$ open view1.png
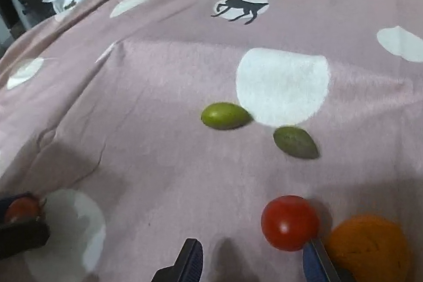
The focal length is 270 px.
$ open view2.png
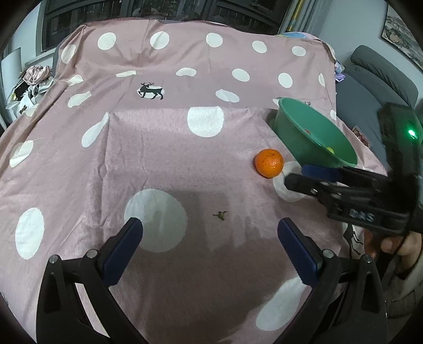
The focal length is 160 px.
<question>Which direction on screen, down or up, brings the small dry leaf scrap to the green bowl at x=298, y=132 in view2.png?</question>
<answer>up</answer>
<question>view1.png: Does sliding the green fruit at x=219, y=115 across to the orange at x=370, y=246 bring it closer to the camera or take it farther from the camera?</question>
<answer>closer</answer>
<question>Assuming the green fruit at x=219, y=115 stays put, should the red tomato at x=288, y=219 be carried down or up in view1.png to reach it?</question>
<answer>up</answer>
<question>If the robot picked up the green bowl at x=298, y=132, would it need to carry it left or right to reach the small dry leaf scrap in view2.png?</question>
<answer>left</answer>
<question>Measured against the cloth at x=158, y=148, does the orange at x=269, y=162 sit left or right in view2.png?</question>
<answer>right</answer>
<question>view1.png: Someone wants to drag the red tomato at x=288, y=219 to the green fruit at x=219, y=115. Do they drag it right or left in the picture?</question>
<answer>left</answer>
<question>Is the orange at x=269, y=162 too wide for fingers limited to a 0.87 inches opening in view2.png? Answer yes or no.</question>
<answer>yes</answer>
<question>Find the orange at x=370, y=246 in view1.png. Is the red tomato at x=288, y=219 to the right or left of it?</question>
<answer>left</answer>
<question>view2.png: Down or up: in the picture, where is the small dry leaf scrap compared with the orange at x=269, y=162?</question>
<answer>down</answer>
